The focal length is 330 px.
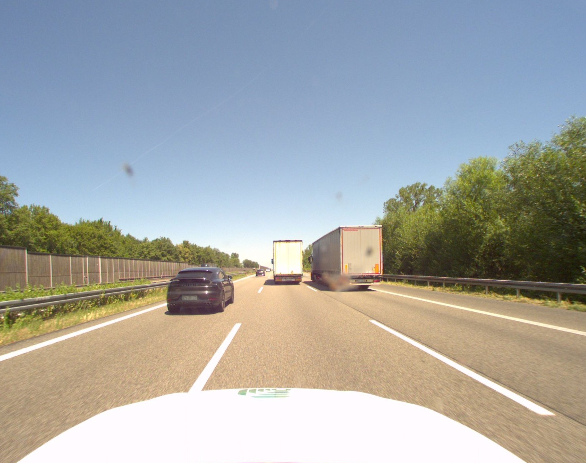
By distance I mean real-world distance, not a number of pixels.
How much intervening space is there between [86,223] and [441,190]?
56102mm

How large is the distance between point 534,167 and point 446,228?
8.54 meters

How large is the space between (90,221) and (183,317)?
62.1 metres

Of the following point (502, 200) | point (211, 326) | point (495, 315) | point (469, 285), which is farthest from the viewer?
point (469, 285)

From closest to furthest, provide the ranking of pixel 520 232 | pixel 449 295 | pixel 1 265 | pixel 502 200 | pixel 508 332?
pixel 508 332
pixel 449 295
pixel 502 200
pixel 520 232
pixel 1 265

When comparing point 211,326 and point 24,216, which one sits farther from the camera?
point 24,216

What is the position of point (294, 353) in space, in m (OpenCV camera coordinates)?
(0.00, 2.12, 5.55)

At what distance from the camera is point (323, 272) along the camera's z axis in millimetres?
27032

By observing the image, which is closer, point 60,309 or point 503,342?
point 503,342

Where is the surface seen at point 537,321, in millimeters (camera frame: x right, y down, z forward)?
(6098, 2295, 8727)

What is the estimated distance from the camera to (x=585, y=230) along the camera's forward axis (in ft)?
48.9

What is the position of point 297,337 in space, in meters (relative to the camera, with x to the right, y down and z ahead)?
(0.06, 2.28, 6.94)

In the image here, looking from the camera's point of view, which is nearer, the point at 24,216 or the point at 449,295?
the point at 449,295

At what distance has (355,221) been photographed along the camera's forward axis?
63.9 ft

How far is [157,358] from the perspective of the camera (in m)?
5.20

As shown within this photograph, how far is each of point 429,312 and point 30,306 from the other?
1218 centimetres

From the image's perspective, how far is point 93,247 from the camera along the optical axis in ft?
166

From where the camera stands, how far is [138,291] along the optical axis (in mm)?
16824

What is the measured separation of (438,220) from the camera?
2878cm

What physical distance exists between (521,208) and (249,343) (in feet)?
57.1

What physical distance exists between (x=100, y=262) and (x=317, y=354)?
51.9 metres

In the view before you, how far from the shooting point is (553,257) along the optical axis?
55.0 ft

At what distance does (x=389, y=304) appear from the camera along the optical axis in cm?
1294
